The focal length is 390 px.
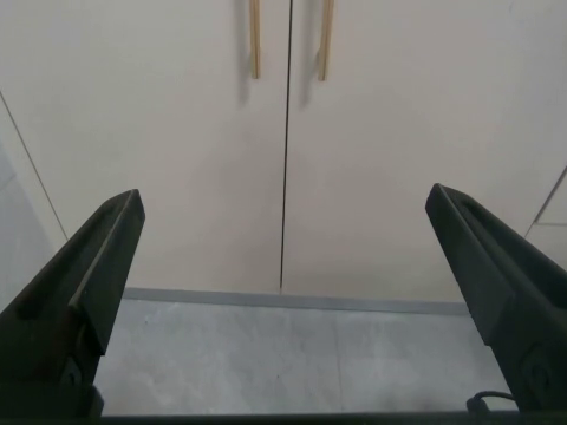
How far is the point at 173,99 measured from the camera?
0.509m

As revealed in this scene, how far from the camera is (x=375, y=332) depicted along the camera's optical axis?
32.59 inches

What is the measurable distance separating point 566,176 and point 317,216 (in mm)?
376

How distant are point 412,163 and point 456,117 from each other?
84 mm

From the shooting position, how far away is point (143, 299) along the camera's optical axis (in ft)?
2.860

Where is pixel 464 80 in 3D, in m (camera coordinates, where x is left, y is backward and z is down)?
(-0.224, -0.487, -0.164)

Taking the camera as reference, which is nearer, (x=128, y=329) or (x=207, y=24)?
(x=207, y=24)

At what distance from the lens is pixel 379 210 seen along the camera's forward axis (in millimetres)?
624

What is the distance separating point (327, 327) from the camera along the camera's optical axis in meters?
0.837

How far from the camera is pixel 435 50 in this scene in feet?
1.526

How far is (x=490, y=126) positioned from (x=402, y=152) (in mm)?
117

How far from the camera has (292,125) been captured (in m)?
0.533

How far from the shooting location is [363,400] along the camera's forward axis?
0.710m

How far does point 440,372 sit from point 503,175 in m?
0.415

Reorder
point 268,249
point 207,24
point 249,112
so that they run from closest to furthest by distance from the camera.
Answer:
point 207,24 → point 249,112 → point 268,249

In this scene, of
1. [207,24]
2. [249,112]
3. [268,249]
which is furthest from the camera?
[268,249]

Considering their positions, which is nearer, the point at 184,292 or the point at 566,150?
the point at 566,150

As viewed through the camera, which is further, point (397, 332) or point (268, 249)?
point (397, 332)

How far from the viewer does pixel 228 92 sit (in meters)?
0.503

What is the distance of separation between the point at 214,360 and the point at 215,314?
0.381 feet

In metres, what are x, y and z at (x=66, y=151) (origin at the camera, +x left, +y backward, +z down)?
(0.335, -0.563, -0.094)

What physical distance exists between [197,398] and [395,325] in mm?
442

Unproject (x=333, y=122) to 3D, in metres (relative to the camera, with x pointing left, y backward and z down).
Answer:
(-0.067, -0.528, -0.123)
